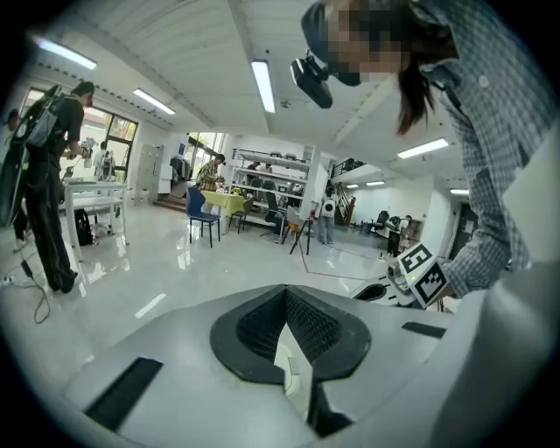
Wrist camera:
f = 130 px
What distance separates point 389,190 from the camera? 4.27 meters
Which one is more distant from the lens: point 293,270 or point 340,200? Point 340,200
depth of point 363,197 5.56 meters
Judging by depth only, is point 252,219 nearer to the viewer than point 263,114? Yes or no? No
